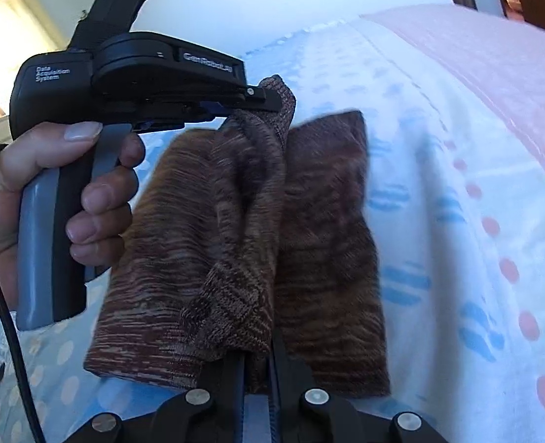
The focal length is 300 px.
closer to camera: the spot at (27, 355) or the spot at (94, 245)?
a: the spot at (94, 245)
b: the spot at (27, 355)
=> a
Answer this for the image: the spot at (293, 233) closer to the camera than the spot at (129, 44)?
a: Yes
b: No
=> b
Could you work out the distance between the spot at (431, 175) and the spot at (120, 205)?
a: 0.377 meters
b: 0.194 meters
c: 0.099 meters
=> b
